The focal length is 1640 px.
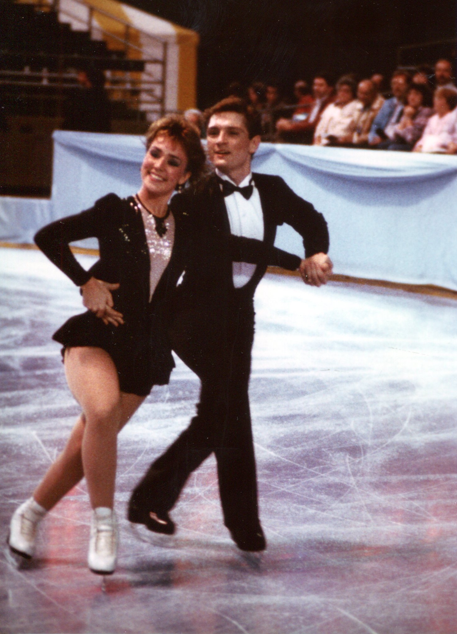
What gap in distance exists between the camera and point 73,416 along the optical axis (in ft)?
24.9

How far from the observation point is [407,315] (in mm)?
10844

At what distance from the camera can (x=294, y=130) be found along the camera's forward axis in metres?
14.2

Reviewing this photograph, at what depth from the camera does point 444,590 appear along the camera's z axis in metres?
4.59

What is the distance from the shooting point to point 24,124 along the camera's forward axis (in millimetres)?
17969

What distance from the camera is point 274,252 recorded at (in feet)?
16.4

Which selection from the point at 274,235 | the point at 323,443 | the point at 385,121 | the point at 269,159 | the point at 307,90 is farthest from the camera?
the point at 307,90

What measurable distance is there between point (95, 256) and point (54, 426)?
1576mm

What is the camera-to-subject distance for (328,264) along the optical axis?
4863 millimetres

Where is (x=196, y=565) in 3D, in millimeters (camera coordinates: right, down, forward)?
(-94, 723, 4793)

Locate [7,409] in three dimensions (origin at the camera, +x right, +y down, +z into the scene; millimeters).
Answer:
(-1040, 432, 7719)

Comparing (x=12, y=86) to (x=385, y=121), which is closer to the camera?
(x=385, y=121)

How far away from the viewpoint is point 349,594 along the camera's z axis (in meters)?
4.51

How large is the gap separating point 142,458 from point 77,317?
203 cm

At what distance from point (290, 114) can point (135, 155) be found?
226cm

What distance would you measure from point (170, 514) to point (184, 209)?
1275 mm

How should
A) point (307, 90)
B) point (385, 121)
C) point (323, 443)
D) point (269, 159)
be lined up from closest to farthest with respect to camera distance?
point (323, 443), point (269, 159), point (385, 121), point (307, 90)

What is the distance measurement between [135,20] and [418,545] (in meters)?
20.8

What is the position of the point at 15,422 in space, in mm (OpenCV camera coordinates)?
(-942, 468, 7277)

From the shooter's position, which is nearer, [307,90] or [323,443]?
[323,443]

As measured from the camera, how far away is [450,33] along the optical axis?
54.3ft

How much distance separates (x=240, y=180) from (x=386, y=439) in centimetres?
254

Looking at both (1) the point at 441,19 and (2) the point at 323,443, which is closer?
(2) the point at 323,443
